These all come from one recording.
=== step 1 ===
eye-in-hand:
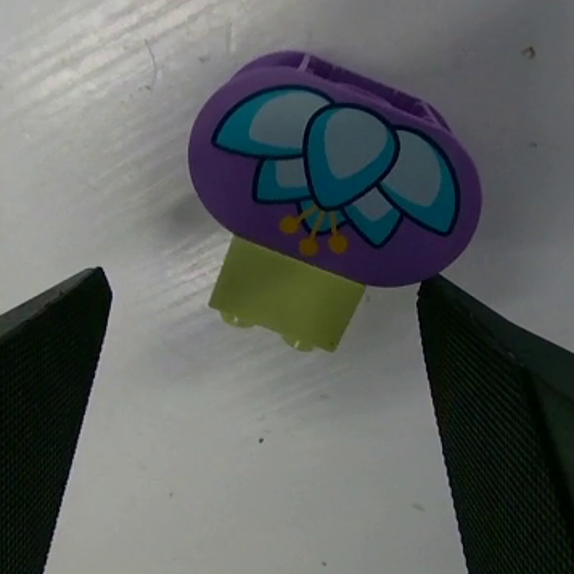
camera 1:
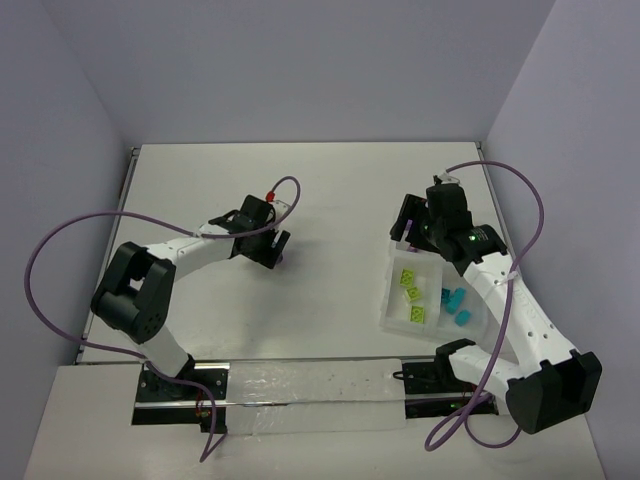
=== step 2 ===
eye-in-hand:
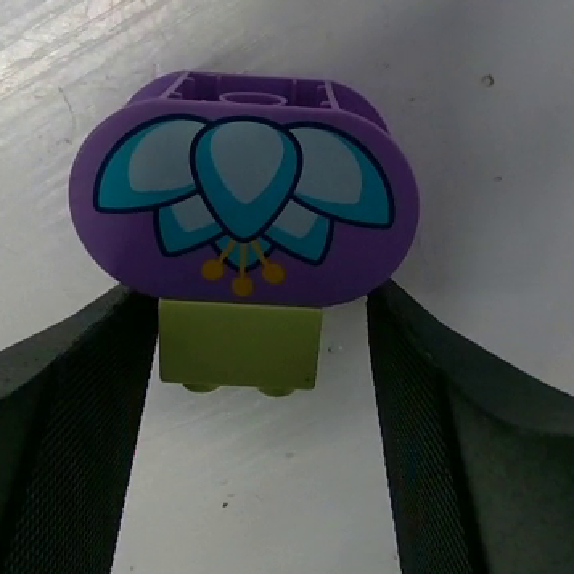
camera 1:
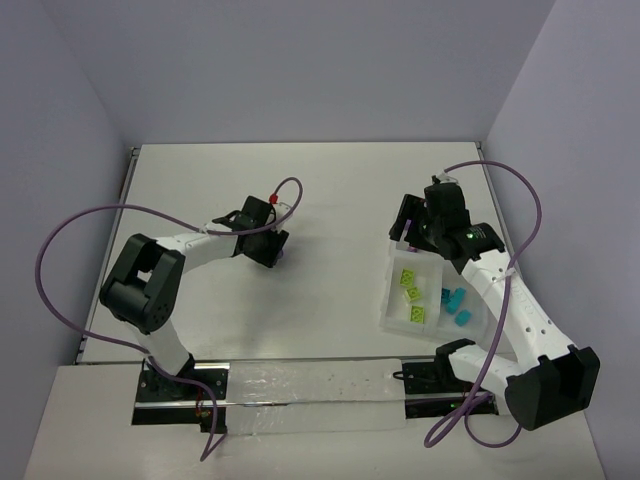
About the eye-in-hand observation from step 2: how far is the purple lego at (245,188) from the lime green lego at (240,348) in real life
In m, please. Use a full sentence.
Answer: As the crow flies, the lime green lego at (240,348) to the purple lego at (245,188) is 0.032 m.
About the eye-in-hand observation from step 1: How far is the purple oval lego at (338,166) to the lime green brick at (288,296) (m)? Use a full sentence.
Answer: Measured in 3D, the distance from the purple oval lego at (338,166) to the lime green brick at (288,296) is 0.033 m.
